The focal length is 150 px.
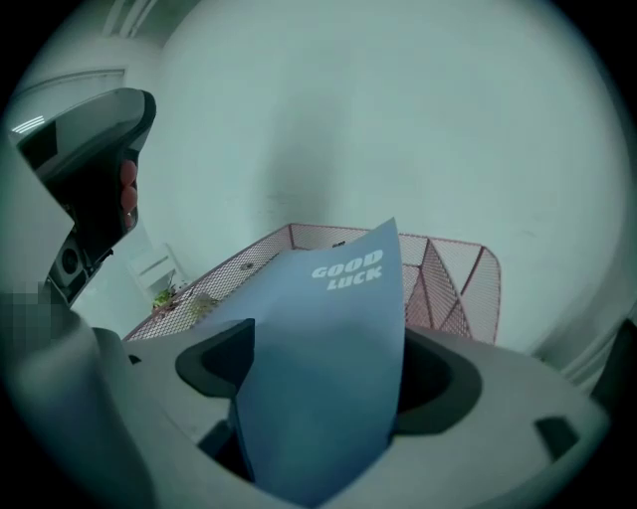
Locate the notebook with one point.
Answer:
(327, 319)

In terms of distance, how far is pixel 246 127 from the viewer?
0.409m

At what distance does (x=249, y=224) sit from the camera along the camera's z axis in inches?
22.92

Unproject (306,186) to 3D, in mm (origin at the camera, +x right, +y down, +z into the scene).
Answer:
(-45, -204, 448)

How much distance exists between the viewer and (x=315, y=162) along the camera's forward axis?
15.96 inches

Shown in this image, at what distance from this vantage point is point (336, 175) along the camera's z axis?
40.4 cm

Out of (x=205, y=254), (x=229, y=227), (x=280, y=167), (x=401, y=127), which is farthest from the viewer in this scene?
(x=205, y=254)

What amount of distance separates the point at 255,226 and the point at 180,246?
3.070 feet

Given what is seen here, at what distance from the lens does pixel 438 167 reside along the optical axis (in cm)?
30.0

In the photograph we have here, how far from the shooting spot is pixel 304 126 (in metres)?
0.362

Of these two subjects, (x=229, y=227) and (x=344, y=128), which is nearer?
(x=344, y=128)

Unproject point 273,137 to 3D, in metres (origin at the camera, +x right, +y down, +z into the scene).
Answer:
(-0.152, -0.367, 0.402)

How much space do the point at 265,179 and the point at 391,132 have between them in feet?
1.377

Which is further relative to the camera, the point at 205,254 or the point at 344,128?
the point at 205,254

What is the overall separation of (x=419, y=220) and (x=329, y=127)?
0.365 metres

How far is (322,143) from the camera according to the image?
1.223ft

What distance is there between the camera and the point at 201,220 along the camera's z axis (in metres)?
0.712

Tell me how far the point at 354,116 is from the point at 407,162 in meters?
0.185

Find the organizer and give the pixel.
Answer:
(453, 282)
